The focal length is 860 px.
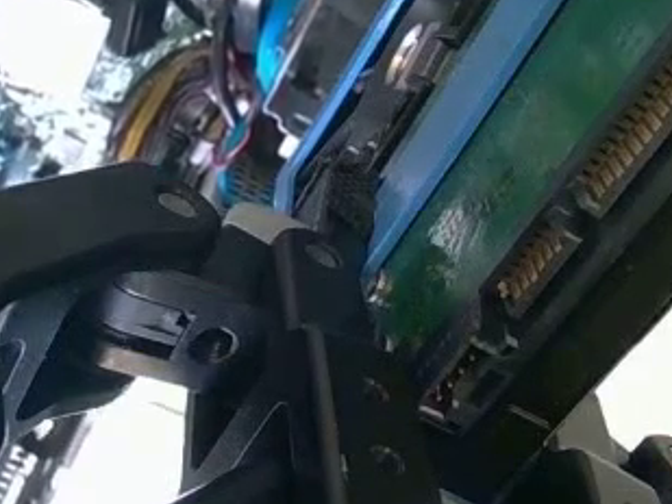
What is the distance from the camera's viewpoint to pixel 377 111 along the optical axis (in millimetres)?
159

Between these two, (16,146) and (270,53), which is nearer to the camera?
(270,53)

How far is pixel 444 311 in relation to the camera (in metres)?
0.110

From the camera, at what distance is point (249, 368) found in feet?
0.358

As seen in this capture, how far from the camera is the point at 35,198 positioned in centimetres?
9.6

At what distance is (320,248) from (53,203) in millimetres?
37

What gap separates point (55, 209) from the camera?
0.096 metres

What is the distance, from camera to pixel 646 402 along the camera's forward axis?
1.600ft

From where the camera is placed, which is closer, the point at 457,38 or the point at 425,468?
the point at 425,468

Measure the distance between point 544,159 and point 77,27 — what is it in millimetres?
302

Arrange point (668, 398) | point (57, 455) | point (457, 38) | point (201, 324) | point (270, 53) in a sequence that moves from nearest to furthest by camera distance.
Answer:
1. point (201, 324)
2. point (457, 38)
3. point (270, 53)
4. point (57, 455)
5. point (668, 398)

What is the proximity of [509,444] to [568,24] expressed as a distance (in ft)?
0.177

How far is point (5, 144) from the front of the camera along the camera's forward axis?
0.394m

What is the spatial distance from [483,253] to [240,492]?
4.5 cm

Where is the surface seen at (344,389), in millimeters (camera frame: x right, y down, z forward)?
(1, 14, 87)

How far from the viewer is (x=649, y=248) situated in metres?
0.093

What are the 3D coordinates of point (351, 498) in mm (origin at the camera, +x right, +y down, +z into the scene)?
(1, 21, 74)

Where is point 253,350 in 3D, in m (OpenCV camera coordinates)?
(-0.010, 0.012, 0.108)

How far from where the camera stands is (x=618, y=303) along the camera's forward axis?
9.7cm

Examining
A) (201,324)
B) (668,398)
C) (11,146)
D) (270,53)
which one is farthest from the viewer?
(668,398)

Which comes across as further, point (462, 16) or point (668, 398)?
point (668, 398)

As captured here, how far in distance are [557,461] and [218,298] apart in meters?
0.046
